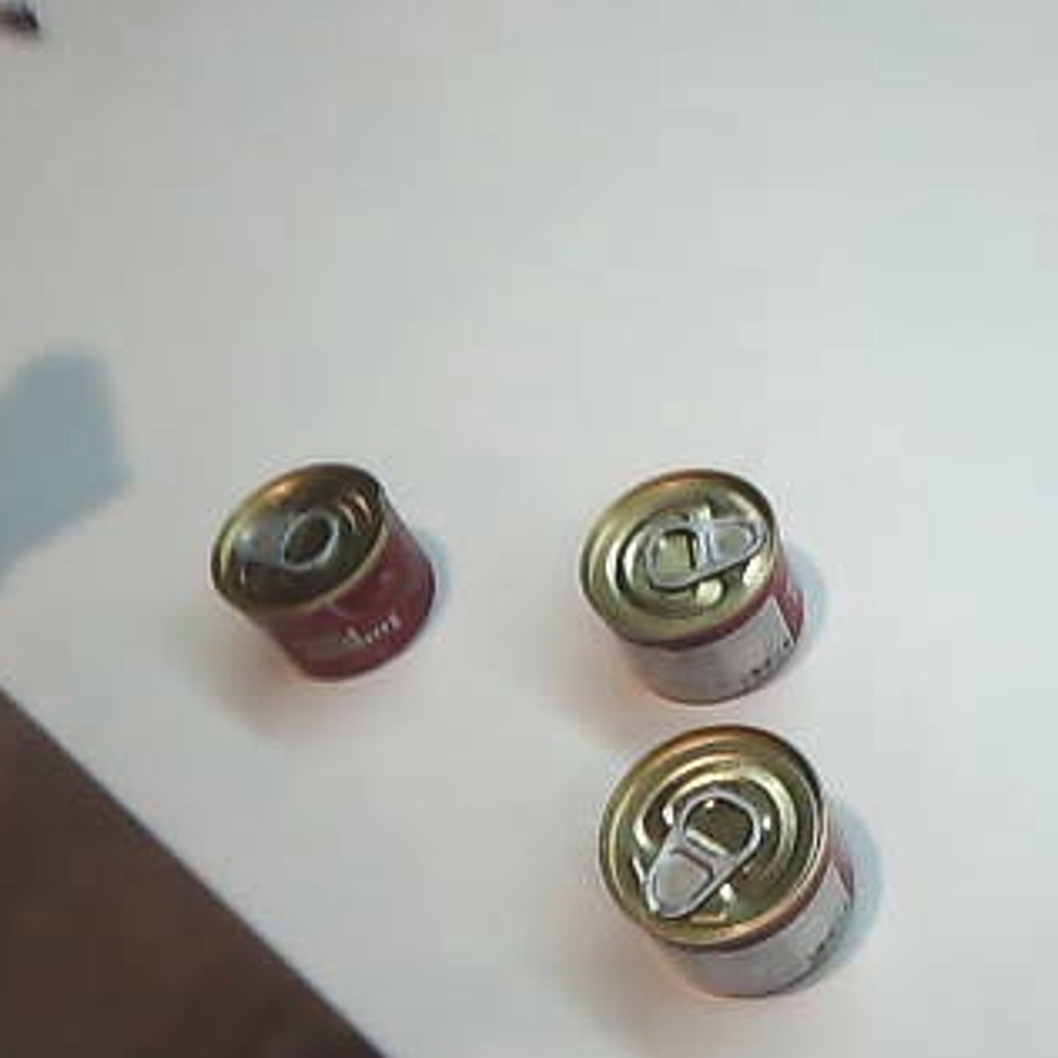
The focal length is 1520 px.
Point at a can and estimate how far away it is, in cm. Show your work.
Pixel: (323, 567)
Endpoints: (254, 492), (408, 646)
Span in the image = sqrt((408 - 254)^2 + (646 - 492)^2) = 218 px
True span: about 6.5 cm
Depth = focal length * true span / span in the image = 1520 * 6.5 / 218 = 45.3 cm
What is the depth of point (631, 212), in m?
0.551
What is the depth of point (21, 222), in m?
0.651
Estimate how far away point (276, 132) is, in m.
0.643
